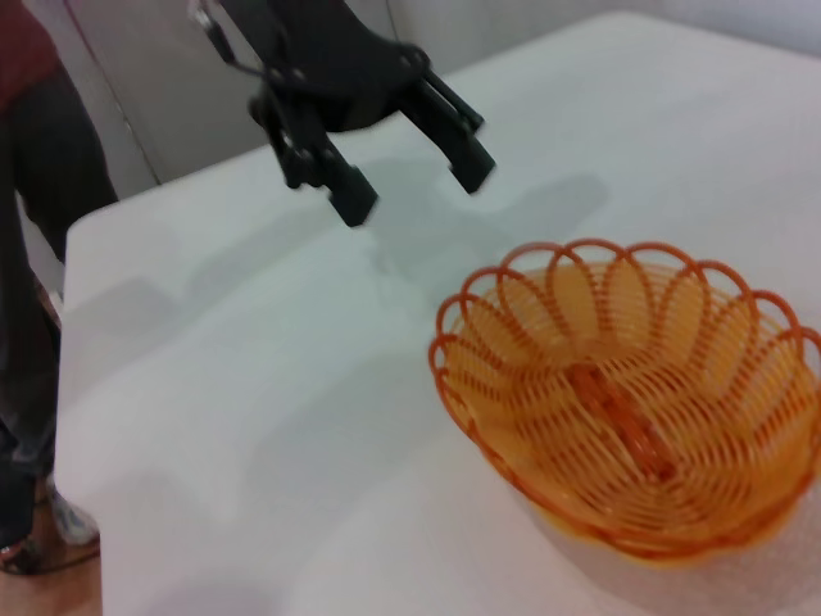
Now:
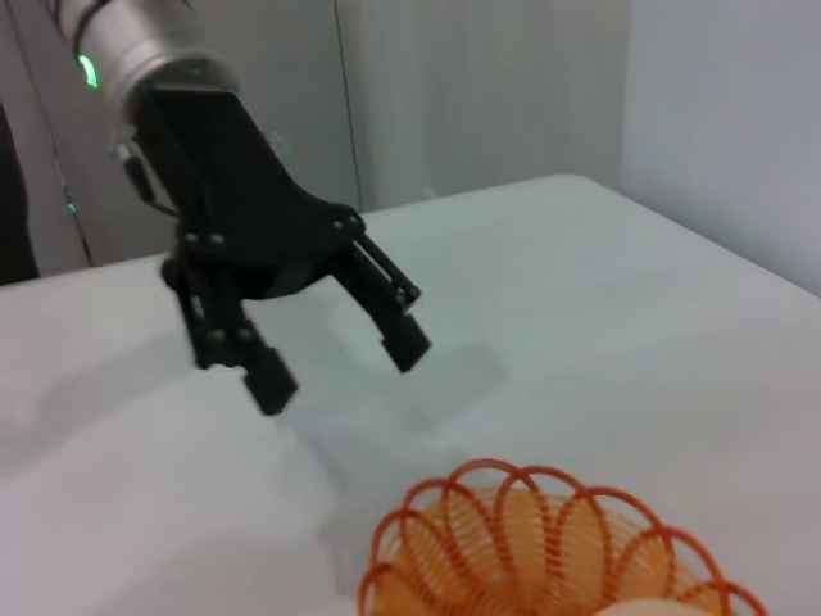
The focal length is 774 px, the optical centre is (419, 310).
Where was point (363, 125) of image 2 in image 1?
[402, 17]
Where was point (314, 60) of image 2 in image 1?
out of view
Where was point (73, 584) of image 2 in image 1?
[202, 416]
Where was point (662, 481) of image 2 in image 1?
[712, 256]
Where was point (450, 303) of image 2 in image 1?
[498, 145]
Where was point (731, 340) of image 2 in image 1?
[778, 124]
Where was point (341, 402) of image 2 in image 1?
[406, 245]
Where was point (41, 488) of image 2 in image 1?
[161, 353]
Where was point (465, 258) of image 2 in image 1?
[508, 103]
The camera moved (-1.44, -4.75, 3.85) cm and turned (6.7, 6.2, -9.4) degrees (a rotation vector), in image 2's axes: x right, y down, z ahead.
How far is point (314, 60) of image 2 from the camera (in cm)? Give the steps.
In image 1: out of view, so can't triangulate
Estimated depth ≈ 211.9 cm
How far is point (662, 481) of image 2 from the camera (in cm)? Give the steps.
In image 1: (712, 256)
Lens distortion: small
Corrected for the turn = (712, 256) rotated by (-6.7, -6.2, 9.4) degrees = (618, 387)
Shift in y = 387 - 481 = -94 px
Pixels from centre = 387 - 310 = 77 px
Depth = (focal length × move down - pixels from centre × move ahead) / shift = (774 × (-4.75) - 77 × 3.85) / (-94) = (-3676.5 - 296.45) / (-94) = -3972.95 / (-94) = 42.3 cm
